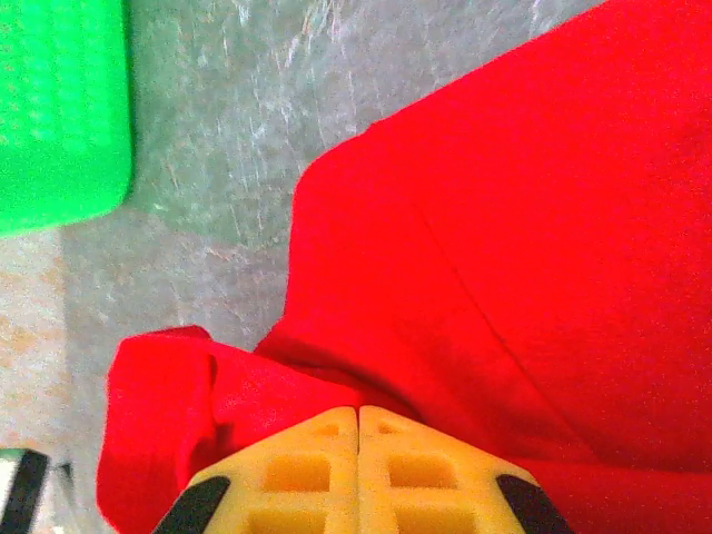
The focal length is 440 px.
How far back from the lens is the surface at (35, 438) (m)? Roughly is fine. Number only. 0.50
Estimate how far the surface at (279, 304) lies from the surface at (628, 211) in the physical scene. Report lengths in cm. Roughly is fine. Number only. 11
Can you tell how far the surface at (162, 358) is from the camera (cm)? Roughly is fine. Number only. 13
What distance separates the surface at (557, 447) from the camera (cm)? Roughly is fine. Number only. 9
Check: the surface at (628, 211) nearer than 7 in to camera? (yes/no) yes
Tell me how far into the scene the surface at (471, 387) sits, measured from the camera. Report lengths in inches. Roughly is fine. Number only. 4
